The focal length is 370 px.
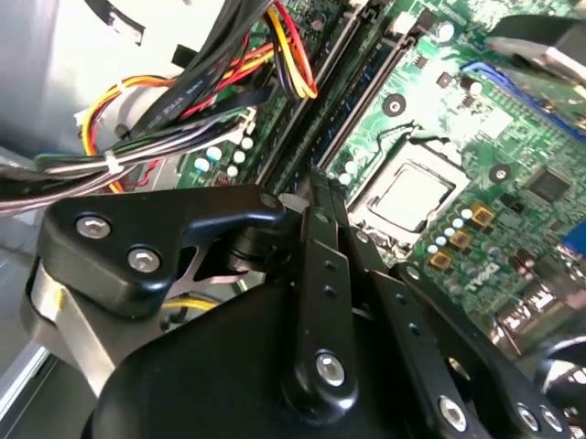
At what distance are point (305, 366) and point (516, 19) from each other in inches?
5.55

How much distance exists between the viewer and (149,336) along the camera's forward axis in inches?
2.66

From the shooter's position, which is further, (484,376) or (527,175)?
(527,175)

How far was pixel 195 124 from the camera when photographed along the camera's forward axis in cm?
13.6

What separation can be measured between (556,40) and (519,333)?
213 millimetres

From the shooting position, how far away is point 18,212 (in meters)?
0.127

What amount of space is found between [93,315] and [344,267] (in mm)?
59

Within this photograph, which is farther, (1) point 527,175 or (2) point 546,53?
(1) point 527,175

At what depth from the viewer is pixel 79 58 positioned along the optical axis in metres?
0.189

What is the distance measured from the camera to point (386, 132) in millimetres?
189

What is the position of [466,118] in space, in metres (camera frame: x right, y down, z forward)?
(0.090, -0.051, 0.185)

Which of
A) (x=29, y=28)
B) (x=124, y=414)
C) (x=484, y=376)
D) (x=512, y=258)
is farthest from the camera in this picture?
(x=512, y=258)

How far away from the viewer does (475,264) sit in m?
0.234

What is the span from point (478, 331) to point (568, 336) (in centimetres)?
13.2

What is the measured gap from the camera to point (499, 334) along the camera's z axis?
260 millimetres

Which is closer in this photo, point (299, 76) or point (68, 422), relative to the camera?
point (299, 76)

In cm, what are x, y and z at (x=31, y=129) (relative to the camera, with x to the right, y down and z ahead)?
(-15.1, -5.1, 20.9)

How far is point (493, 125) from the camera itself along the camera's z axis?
0.187 meters

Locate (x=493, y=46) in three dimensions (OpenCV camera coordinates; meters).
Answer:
(0.081, -0.069, 0.145)

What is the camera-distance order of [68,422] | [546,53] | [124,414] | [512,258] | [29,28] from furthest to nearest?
[512,258], [68,422], [29,28], [546,53], [124,414]

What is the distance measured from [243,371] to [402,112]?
0.159 meters

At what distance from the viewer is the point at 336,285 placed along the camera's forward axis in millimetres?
86

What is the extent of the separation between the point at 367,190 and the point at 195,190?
0.125 metres
